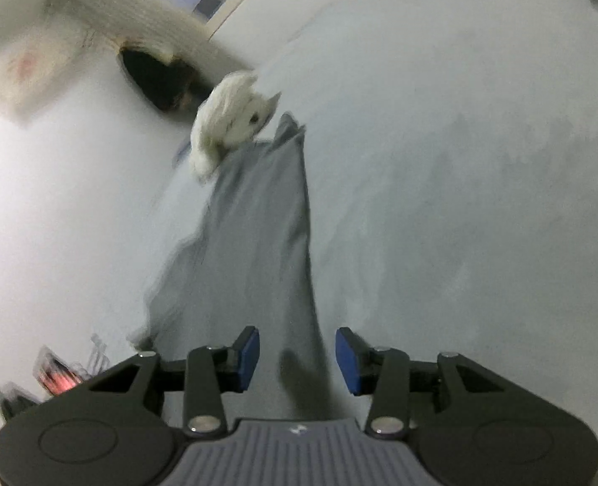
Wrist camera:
farther target (the point at 364,303, the point at 61,297): the point at 61,297
closer one (the point at 143,374, the point at 58,100): the point at 143,374
closer one (the point at 293,11, the point at 275,285): the point at 275,285
the point at 48,199 camera depth: 1.47 m
